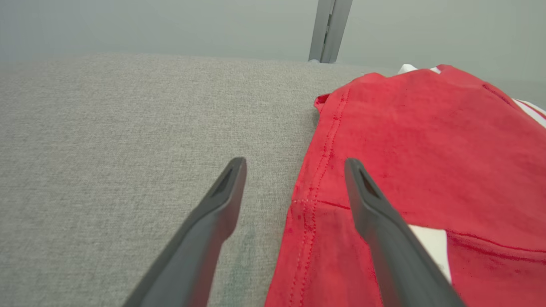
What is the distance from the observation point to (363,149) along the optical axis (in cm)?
15.2

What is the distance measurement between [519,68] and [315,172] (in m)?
0.959

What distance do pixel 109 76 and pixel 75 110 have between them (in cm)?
6.3

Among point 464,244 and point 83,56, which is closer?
point 464,244

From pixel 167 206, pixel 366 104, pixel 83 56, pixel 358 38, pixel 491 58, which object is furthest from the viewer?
pixel 491 58

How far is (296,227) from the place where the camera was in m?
0.130

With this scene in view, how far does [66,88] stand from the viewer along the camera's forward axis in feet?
0.769

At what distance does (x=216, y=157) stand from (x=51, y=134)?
5.07 inches

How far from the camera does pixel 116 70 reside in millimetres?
266

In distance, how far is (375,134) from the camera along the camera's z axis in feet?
0.518

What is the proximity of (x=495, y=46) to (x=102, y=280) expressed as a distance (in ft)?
3.106

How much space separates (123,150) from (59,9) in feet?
1.788

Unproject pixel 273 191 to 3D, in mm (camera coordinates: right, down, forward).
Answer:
(1, 25, 162)

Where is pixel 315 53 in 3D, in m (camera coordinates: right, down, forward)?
(0.110, -0.257, 0.607)

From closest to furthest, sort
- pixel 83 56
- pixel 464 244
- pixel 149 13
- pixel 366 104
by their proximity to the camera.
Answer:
pixel 464 244
pixel 366 104
pixel 83 56
pixel 149 13

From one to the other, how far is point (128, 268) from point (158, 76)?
19.6cm

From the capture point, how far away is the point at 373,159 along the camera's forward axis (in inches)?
5.83

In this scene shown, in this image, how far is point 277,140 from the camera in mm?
197

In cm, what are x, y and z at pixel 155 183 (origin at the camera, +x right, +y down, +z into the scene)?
(-7.5, 1.9, 16.1)

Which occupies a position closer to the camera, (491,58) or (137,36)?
(137,36)

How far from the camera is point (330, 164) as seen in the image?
5.76 inches

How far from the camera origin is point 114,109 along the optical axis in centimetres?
21.2

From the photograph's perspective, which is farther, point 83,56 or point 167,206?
point 83,56
